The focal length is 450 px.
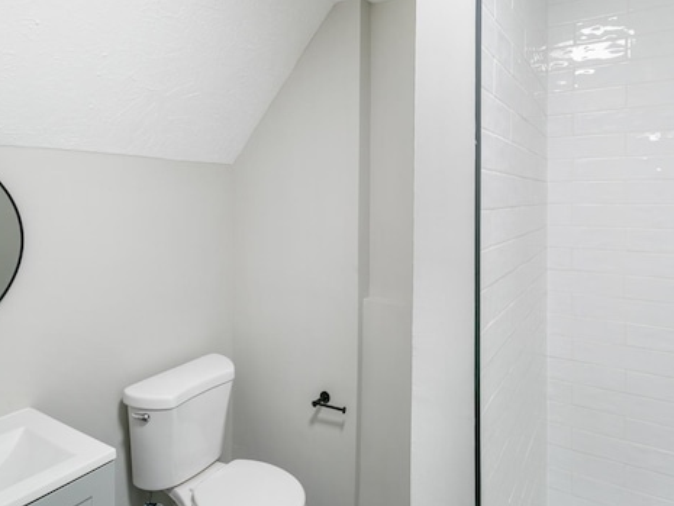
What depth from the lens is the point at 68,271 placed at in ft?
5.19

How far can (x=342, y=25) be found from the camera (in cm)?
181

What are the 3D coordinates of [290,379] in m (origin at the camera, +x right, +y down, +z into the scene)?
(-0.20, 0.56, 2.05)

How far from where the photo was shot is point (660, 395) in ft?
4.71

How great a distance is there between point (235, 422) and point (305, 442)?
0.43 metres

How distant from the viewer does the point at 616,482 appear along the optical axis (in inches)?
59.6

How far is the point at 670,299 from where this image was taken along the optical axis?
1.40m

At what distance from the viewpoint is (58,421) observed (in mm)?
1535

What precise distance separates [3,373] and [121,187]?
0.70 m

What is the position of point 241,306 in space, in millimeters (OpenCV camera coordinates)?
(-453, 253, 2194)

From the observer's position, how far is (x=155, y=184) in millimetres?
1822

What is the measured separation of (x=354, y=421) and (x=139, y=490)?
895 millimetres

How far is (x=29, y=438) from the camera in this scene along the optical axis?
1.38 m

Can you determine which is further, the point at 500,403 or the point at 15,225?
the point at 15,225

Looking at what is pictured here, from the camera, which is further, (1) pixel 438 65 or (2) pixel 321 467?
(2) pixel 321 467

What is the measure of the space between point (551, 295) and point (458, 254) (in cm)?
99

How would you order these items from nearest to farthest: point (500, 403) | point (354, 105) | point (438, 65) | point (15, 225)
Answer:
point (438, 65) → point (500, 403) → point (15, 225) → point (354, 105)

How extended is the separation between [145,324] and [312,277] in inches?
26.9

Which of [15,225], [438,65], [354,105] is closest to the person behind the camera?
[438,65]

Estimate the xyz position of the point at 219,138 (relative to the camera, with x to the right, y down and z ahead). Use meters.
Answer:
(-0.51, -0.50, 1.97)

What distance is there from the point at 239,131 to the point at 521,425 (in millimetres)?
1587

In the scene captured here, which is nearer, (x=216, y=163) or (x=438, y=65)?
(x=438, y=65)

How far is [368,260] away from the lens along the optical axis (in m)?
1.87
